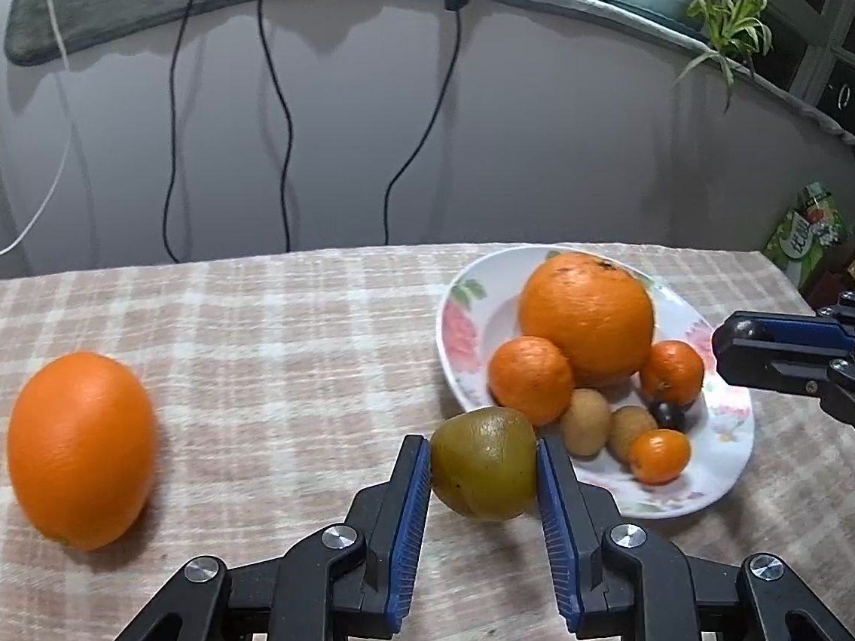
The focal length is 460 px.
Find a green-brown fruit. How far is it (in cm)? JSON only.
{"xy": [482, 453], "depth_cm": 11.6}
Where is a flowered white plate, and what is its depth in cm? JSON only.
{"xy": [477, 313], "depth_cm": 24.4}
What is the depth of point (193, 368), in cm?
19.6
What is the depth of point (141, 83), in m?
0.28
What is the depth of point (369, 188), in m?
0.46
